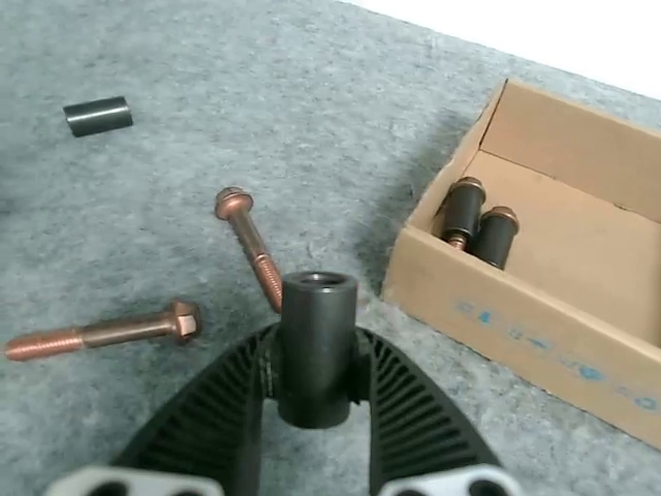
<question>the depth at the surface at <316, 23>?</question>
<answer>Approx. 0.400 m.</answer>
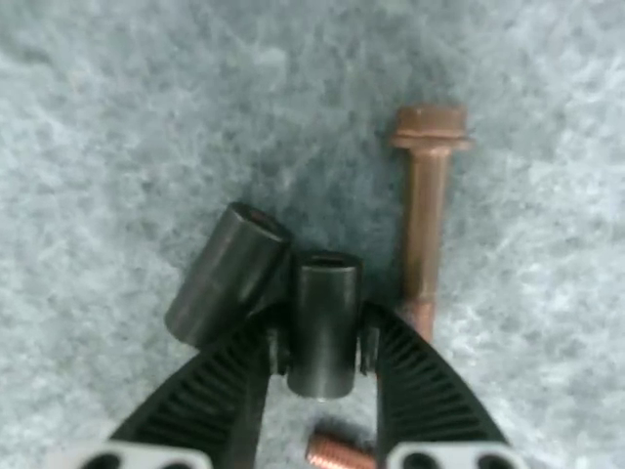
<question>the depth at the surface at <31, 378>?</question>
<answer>Approx. 0.121 m.</answer>
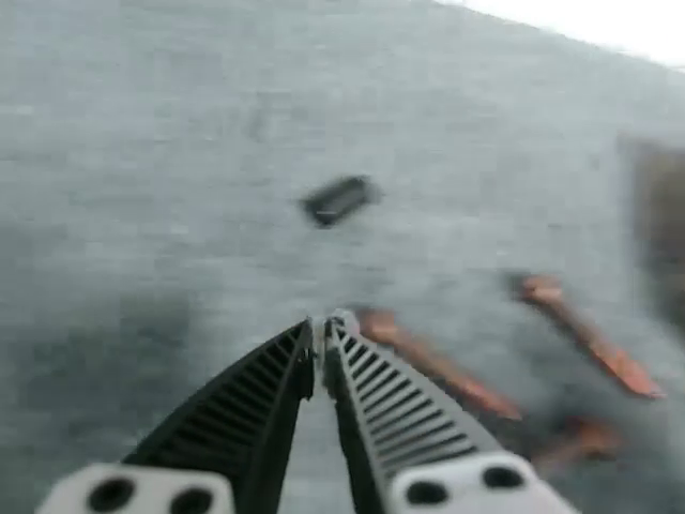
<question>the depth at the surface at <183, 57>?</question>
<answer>Approx. 0.319 m.</answer>
